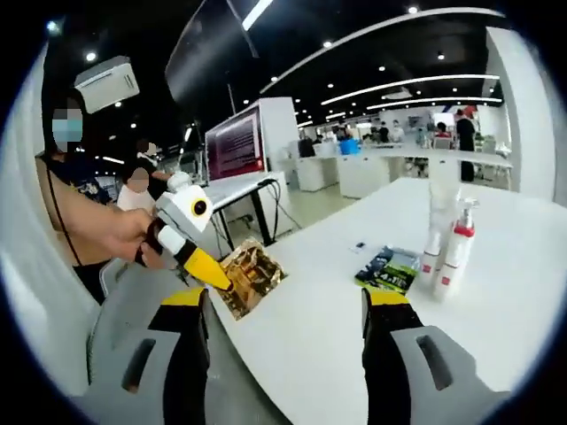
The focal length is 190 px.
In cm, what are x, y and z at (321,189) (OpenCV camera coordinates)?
(79.4, -44.9, 408.1)

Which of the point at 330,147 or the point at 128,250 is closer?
the point at 128,250

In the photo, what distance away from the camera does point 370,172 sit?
266.6cm

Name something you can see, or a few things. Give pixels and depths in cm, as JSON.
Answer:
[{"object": "gold sachet", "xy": [249, 276], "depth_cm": 16.0}, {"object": "red screen", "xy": [235, 146], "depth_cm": 61.7}, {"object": "green sachet", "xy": [389, 268], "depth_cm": 33.1}, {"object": "taller white bottle", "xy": [443, 196], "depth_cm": 21.4}]

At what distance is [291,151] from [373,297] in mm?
4390

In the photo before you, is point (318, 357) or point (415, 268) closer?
point (318, 357)

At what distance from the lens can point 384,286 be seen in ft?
0.956

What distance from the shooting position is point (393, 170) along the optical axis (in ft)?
9.013

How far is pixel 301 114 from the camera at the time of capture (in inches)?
200.93

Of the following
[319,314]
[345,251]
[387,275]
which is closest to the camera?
[319,314]

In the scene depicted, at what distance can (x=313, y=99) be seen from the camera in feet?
16.463

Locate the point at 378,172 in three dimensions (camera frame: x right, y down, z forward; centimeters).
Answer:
(142.3, -56.5, 256.8)

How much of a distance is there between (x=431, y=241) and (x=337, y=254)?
0.242m

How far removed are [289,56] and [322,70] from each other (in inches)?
41.45

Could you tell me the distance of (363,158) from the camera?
266.4 cm

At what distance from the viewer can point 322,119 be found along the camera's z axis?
17.647ft

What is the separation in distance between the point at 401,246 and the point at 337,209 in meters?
2.467

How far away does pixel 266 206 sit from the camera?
7.067 feet
